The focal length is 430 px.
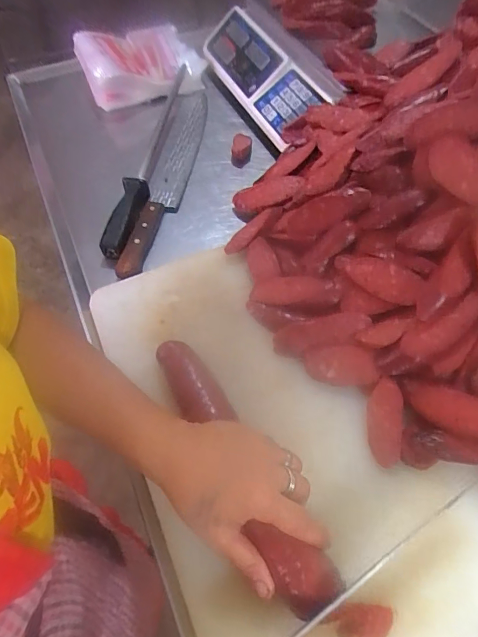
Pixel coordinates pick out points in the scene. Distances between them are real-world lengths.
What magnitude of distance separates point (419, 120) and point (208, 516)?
1.478 ft

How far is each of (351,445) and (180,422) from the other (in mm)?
165

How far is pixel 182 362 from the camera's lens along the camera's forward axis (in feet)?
1.356

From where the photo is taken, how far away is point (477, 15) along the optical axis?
0.507 meters

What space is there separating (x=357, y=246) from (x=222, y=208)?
215 millimetres

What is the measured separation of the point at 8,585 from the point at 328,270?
0.379 meters

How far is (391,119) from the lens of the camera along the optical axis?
1.602ft

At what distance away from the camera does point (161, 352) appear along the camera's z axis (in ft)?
1.398

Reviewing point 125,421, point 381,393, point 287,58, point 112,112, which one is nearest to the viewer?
point 125,421

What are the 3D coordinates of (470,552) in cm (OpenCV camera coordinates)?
(18.8, 19.1, 35.0)

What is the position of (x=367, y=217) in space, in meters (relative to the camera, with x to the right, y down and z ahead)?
(0.140, -0.110, 0.468)

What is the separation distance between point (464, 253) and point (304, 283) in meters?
0.154

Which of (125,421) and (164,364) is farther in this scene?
(164,364)

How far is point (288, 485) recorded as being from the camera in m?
0.324

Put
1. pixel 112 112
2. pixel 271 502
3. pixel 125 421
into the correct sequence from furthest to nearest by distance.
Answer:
pixel 112 112 → pixel 125 421 → pixel 271 502

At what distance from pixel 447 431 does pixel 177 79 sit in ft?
2.155

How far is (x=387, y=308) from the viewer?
0.428m

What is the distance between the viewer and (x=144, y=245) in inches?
21.61

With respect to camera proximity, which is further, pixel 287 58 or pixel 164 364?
pixel 287 58

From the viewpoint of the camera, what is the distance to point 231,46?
742 mm

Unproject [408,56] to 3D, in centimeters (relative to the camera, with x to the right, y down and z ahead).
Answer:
(24.5, -37.8, 62.0)

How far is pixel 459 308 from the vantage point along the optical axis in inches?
15.48

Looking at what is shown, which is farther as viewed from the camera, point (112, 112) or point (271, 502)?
point (112, 112)
